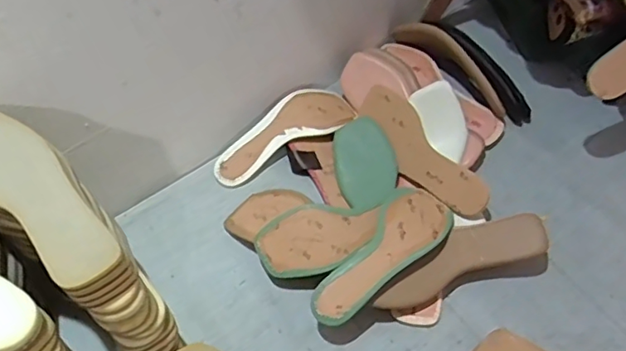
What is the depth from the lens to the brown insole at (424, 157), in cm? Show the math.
Opposite edges: (366, 95), (478, 216)
Actual span parallel to the image plane ≈ 22.5 cm
Span in pixels = sqrt((478 - 366)^2 + (216 - 95)^2) = 165 px
Focal length ≈ 560 px
Distance = focal length * actual span / span in pixels = 560 * 22.5 / 165 = 76.4 cm
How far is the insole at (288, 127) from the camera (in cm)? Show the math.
Opposite edges: (213, 173), (345, 100)
Actual span parallel to the image plane ≈ 21.9 cm
Span in pixels = sqrt((345 - 213)^2 + (173 - 100)^2) = 151 px
Distance = focal length * actual span / span in pixels = 560 * 21.9 / 151 = 81.2 cm
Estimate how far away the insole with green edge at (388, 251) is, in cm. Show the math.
Opposite edges: (437, 199), (317, 320)
Actual span parallel to the image plane ≈ 20.5 cm
Span in pixels = sqrt((437 - 317)^2 + (320 - 199)^2) = 170 px
Distance = focal length * actual span / span in pixels = 560 * 20.5 / 170 = 67.5 cm
